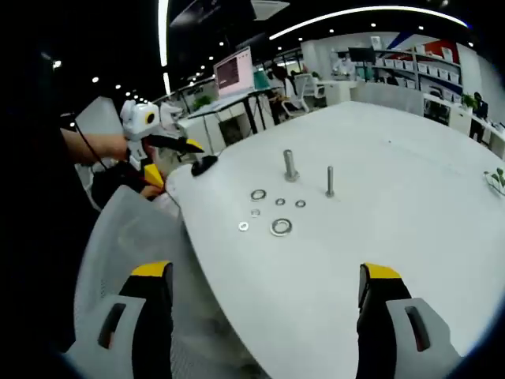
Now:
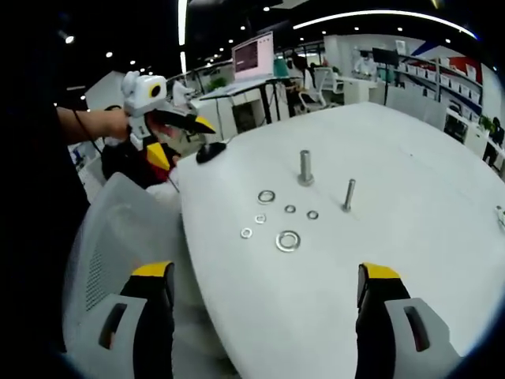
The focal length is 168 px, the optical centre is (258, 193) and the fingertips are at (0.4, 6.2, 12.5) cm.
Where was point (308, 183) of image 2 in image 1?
[294, 179]
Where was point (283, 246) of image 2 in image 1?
[277, 232]
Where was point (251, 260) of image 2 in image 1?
[249, 247]
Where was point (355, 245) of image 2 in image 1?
[341, 227]
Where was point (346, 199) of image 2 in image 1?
[328, 185]
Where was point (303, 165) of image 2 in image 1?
[287, 163]
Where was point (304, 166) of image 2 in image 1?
[288, 164]
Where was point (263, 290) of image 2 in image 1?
[263, 271]
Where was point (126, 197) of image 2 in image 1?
[133, 208]
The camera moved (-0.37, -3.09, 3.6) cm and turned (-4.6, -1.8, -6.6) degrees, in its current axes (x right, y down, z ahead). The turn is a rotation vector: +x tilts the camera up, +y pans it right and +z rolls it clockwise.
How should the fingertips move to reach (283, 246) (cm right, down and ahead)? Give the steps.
Same point in image 1: (277, 232)
Lens distortion: small
With the camera's turn undone = (277, 232) rotated by (4.6, 1.8, 6.6) degrees = (278, 220)
Disparity in y = 220 − 246 = -26 px
Pixels from centre = 220 − 193 = 27 px
Depth = (focal length × move down − pixels from centre × move ahead) ÷ disparity = (168 × (-3.09) − 27 × 3.6) ÷ (-26) = (-519.12 − 97.2) ÷ (-26) = -616.32 ÷ (-26) = 23.7 cm
Right of the camera ≈ 3.7 cm
Down from the camera ≈ 7.8 cm
From the fingertips = (right, down, depth) − fingertips = (3.7, 7.8, 23.7) − (0.4, 6.2, 12.5) = (3.3, 1.6, 11.2) cm
Would the fingertips close on that exact spot? no
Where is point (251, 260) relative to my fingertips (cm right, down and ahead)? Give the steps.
Same point in image 1: (249, 247)
Lens distortion: small
With the camera's turn undone = (249, 247) rotated by (4.6, 1.8, 6.6) degrees = (249, 231)
Disparity in y = 231 − 260 = -29 px
Pixels from centre = 231 − 193 = 38 px
Depth = (focal length × move down − pixels from centre × move ahead) ÷ disparity = (168 × (-3.09) − 38 × 3.6) ÷ (-29) = (-519.12 − 136.8) ÷ (-29) = -655.92 ÷ (-29) = 22.6 cm
Right of the camera ≈ -1.1 cm
Down from the camera ≈ 9.5 cm
From the fingertips = (right, down, depth) − fingertips = (-1.1, 9.5, 22.6) − (0.4, 6.2, 12.5) = (-1.5, 3.3, 10.1) cm
Would the fingertips close on that exact spot? no
